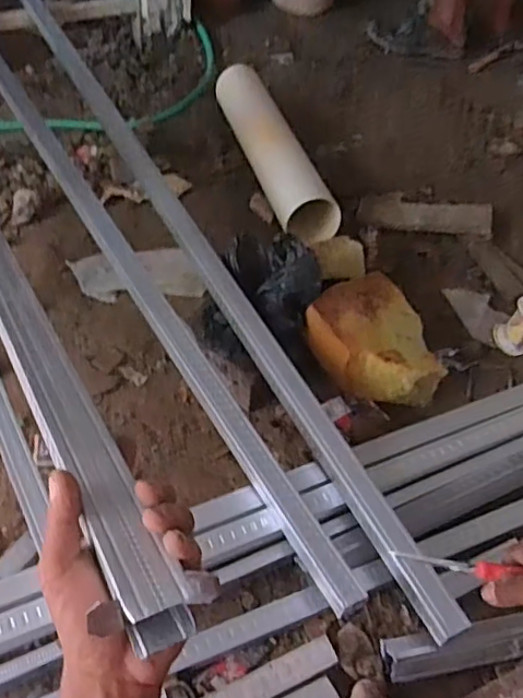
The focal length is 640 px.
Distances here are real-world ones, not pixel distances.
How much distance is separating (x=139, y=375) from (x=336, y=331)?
0.35 metres

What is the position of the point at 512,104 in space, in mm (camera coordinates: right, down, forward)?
(608, -579, 1683)

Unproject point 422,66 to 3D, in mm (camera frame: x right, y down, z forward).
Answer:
(427, -741, 1862)

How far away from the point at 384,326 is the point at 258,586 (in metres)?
0.48

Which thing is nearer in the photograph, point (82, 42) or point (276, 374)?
point (276, 374)

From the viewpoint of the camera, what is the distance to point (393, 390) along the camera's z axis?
1.03 meters

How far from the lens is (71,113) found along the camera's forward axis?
70.87 inches

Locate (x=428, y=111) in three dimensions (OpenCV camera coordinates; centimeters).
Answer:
(39.2, -54.5, 162.5)

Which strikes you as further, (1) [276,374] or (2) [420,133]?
(2) [420,133]

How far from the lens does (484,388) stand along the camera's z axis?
3.616 feet

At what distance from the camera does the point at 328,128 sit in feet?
5.58

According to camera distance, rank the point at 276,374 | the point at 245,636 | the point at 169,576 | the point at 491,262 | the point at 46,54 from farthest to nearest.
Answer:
1. the point at 46,54
2. the point at 491,262
3. the point at 276,374
4. the point at 245,636
5. the point at 169,576

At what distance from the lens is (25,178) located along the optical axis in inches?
59.75

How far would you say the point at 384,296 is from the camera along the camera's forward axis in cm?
113.4

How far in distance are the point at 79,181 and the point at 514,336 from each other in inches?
32.37

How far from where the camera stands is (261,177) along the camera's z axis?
146.0 cm

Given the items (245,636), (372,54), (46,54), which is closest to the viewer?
(245,636)

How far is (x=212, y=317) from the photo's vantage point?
106.4cm

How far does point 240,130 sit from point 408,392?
2.691ft

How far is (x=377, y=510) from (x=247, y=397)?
0.31 meters

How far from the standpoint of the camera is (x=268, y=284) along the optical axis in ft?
3.45

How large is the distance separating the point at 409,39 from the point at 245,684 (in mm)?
1820

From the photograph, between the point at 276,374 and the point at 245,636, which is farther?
the point at 276,374
